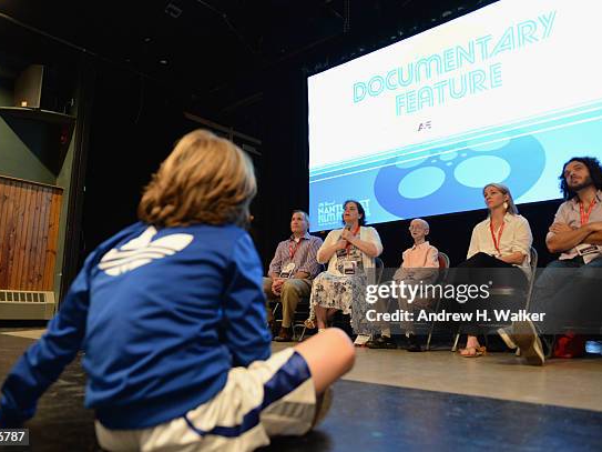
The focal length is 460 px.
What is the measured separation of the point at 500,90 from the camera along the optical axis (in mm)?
3402

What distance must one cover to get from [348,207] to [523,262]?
1.38 m

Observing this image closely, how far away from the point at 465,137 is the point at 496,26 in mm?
838

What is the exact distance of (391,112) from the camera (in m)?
4.01

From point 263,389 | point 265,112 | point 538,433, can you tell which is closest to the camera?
point 263,389

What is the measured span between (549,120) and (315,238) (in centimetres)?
200

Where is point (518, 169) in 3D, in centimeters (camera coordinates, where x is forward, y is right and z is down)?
(330, 153, -40)

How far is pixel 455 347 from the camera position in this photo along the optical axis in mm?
3110

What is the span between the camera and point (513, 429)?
3.66ft

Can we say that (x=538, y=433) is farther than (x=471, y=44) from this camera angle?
No

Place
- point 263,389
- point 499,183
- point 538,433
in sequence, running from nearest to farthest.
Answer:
point 263,389
point 538,433
point 499,183

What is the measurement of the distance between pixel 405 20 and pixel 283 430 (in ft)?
14.0

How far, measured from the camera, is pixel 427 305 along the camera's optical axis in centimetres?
321

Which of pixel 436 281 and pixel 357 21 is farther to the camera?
pixel 357 21

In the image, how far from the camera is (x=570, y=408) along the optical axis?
1.37 m

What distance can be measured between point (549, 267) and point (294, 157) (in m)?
3.29

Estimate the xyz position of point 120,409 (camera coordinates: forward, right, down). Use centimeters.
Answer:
(73, -29, 29)

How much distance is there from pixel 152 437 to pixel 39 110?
543cm

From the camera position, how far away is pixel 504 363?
95.5 inches

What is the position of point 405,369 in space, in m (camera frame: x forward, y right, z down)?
(2.19, 0.49, 0.67)

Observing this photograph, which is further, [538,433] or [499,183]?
[499,183]

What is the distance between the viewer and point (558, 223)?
274cm

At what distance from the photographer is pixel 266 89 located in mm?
5867
